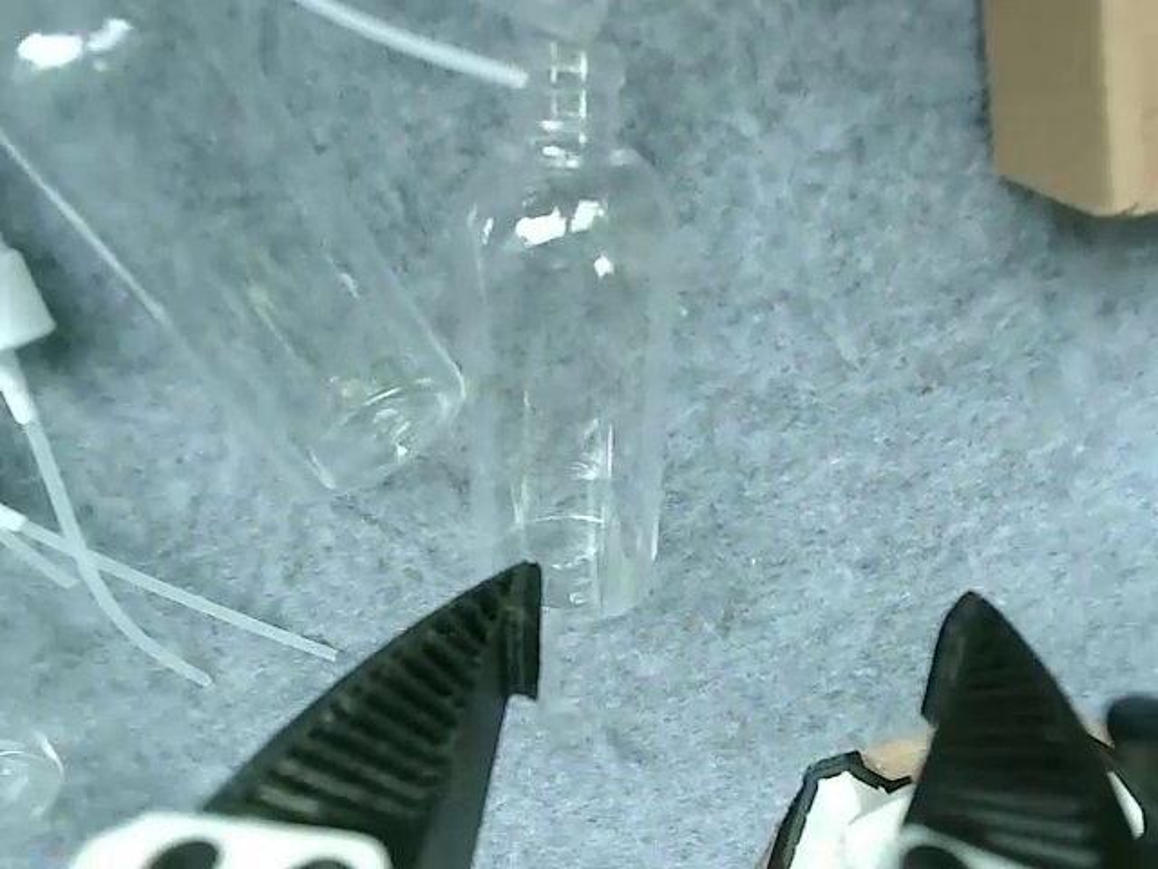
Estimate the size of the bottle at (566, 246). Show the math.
True size ~ 14.0 cm
Opposite edges: (563, 44), (572, 619)
Size in pixels = sqrt((572 - 563)**2 + (619 - 44)**2) = 575 px
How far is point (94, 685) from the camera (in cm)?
22.5
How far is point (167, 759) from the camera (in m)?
0.239
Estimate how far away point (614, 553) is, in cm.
21.2
